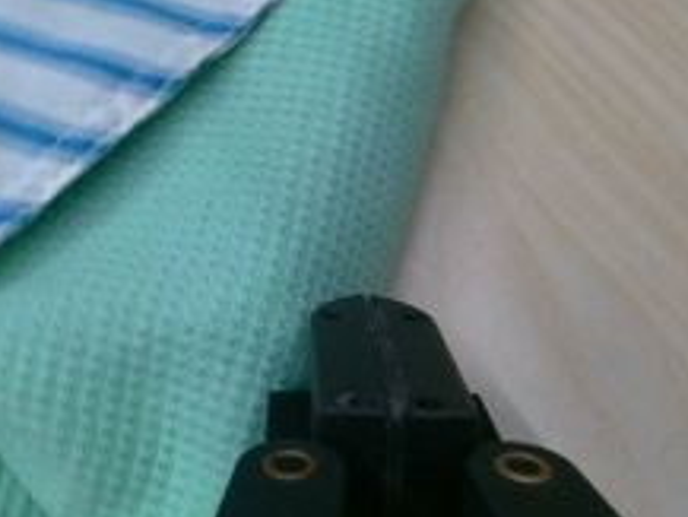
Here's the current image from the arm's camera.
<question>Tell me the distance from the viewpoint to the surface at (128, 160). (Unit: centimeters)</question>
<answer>~10.5 centimeters</answer>
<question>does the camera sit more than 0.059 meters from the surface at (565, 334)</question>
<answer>yes</answer>
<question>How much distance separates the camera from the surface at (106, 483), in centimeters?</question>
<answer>~8.5 centimeters</answer>
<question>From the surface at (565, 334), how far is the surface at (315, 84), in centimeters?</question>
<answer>~6.5 centimeters</answer>
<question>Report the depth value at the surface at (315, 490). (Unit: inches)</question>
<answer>~2.5 inches</answer>
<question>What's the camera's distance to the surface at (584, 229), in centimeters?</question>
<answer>~13.5 centimeters</answer>
